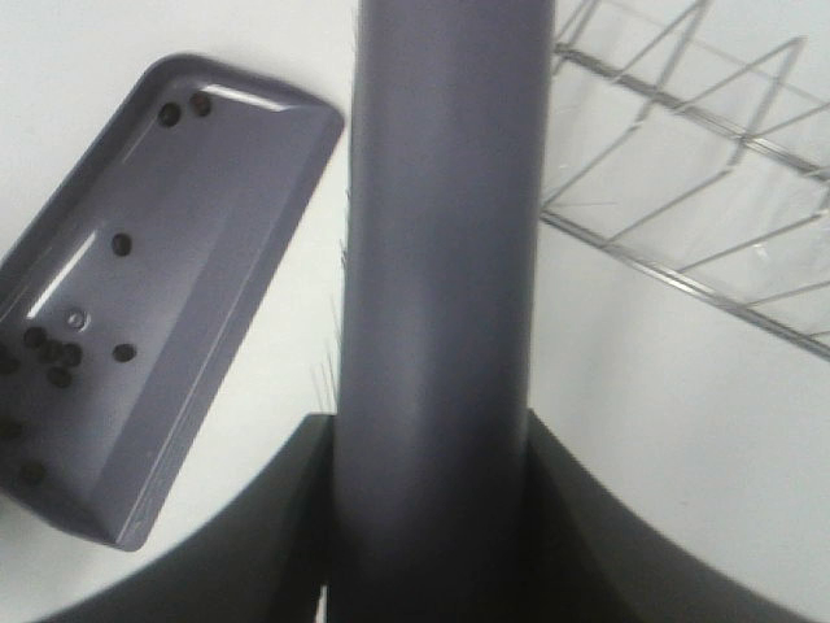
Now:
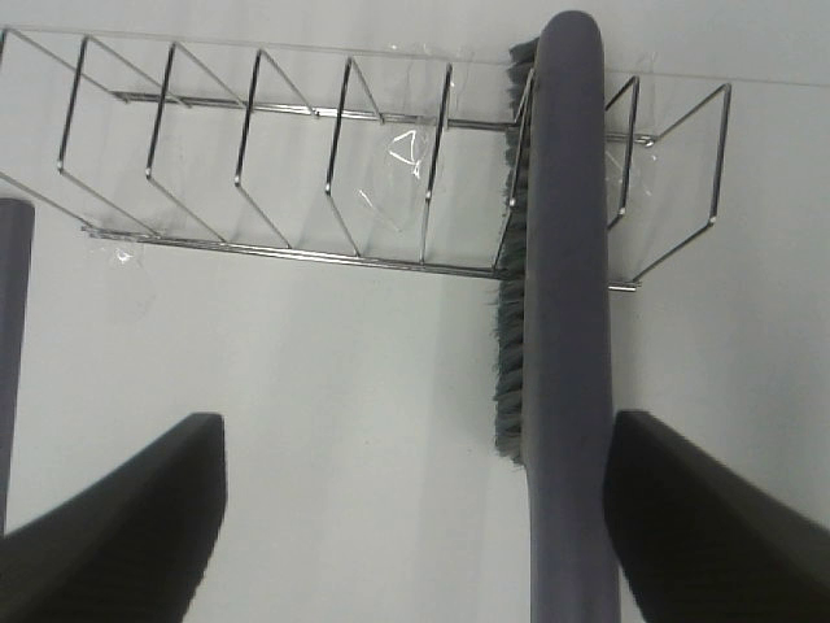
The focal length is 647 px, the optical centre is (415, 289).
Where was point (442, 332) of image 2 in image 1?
[801, 417]
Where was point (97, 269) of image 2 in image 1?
hidden
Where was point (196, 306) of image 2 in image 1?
[552, 298]
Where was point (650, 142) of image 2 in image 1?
out of view
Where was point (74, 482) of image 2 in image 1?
hidden
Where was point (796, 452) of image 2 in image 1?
out of view
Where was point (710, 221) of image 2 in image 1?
out of view
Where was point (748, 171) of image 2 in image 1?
out of view
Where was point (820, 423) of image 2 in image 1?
out of view
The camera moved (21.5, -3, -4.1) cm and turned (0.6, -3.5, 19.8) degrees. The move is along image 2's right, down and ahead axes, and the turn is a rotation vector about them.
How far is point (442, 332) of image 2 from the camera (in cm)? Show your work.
In image 1: (801, 417)
Lens distortion: small
Corrected for the turn = (801, 417) rotated by (-0.6, 3.5, -19.8) degrees = (880, 278)
Parallax in x = 880 - 442 = 438 px
Pixels from centre = 880 - 415 = 465 px
Depth = (focal length * move right - pixels from centre * move ahead) / parallax = (647 * 21.5 - 465 * (-4.1)) / 438 = (13910.5 - (-1906.5)) / 438 = 15817 / 438 = 36.1 cm
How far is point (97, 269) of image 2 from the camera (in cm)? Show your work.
In image 1: hidden, so can't triangulate
Depth by eye: about 37.7 cm
